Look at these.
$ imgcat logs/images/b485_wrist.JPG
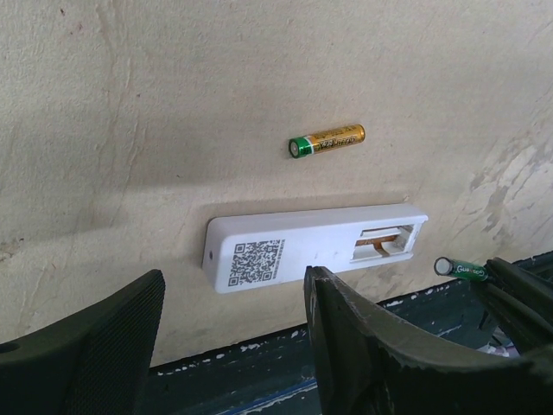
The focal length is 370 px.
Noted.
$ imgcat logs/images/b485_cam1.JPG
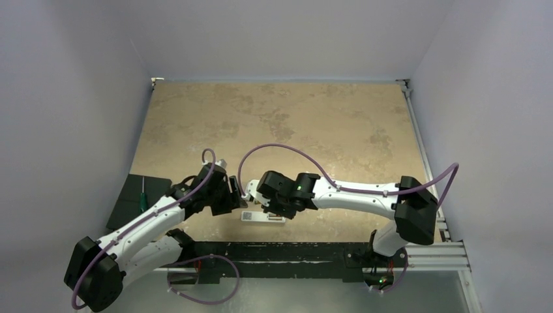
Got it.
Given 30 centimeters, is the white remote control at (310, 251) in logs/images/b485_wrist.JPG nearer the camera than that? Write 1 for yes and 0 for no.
1
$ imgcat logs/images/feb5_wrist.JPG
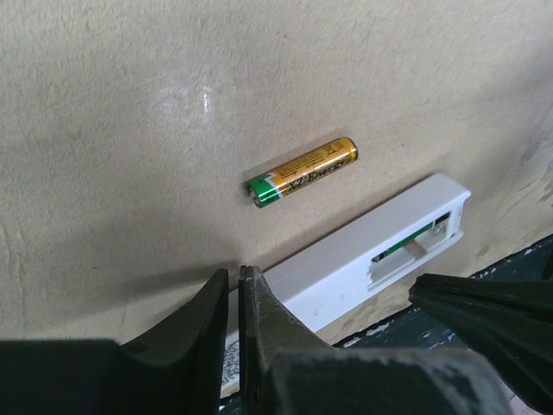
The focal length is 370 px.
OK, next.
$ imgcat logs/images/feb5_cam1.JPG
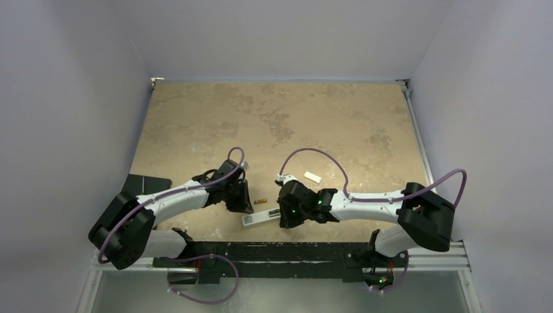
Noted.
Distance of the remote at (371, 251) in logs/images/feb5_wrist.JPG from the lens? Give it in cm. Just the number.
16.2
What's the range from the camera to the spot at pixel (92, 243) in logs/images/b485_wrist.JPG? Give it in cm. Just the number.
16.1
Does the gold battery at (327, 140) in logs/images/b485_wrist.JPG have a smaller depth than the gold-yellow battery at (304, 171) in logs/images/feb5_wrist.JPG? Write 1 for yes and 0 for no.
0
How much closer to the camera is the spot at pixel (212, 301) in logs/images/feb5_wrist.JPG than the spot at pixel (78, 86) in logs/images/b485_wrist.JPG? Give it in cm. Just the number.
3.0
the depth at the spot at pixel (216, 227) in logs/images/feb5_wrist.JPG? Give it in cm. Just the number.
13.8
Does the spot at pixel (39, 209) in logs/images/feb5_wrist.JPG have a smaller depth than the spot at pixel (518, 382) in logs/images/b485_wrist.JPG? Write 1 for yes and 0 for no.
0
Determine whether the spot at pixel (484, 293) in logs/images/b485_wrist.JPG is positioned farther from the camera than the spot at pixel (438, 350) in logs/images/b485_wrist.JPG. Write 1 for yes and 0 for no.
1
